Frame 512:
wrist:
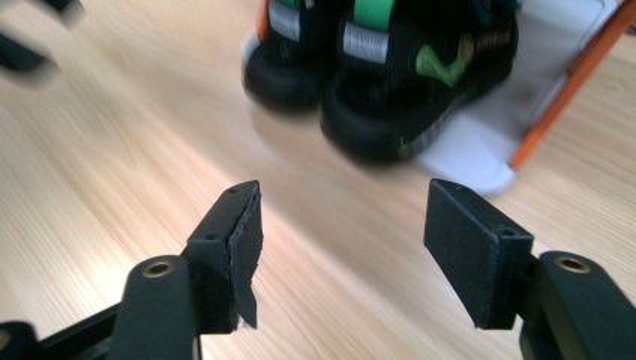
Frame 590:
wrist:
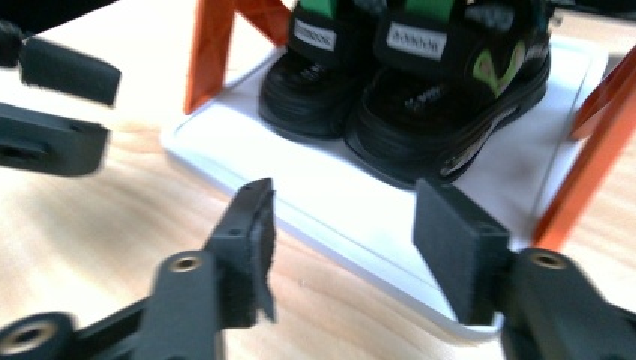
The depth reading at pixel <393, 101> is eighteen centimetres.
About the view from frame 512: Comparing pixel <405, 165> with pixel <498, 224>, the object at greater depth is pixel <405, 165>.
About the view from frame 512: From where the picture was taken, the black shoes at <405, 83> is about twenty-two centimetres away.
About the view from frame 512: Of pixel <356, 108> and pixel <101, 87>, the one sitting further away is pixel <101, 87>.
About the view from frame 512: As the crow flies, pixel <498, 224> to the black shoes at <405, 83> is seventeen centimetres.
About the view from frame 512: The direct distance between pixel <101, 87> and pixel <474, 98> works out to thirty-two centimetres.
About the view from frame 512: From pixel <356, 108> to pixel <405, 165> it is six centimetres.
